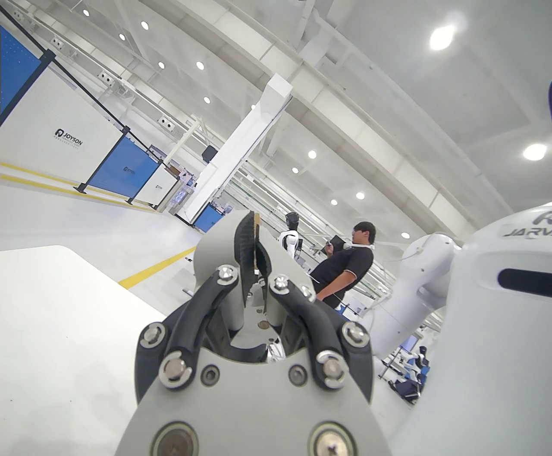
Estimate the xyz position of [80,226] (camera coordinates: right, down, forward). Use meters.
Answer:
(-1.806, -0.033, 1.985)

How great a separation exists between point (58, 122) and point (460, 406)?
3182 millimetres

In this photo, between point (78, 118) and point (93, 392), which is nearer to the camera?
point (93, 392)

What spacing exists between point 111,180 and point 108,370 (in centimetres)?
382.4

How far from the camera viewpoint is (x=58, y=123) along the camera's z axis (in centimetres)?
196.0

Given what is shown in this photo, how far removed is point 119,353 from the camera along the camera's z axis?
0.39 metres

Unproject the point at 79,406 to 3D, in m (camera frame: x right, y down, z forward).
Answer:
(-0.261, 0.252, 0.263)

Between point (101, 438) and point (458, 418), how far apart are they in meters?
0.44

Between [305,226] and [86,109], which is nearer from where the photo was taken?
[86,109]

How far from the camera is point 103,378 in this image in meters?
0.33

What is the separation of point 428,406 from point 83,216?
9.689 ft

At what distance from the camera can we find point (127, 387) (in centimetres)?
34.3

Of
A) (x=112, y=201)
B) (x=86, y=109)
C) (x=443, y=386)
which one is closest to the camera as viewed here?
(x=443, y=386)

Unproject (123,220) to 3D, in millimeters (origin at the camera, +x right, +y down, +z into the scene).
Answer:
(-2027, -144, 2974)

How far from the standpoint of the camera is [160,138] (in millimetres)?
6157

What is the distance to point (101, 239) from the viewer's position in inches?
82.85

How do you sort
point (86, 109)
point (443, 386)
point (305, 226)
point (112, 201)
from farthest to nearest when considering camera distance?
point (305, 226) → point (112, 201) → point (86, 109) → point (443, 386)

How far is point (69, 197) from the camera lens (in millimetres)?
2299

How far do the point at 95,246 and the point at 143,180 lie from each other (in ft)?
8.60

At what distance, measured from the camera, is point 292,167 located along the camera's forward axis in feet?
22.55

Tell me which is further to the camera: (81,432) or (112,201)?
(112,201)

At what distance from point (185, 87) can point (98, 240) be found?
6425 millimetres

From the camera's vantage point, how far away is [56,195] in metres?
2.11
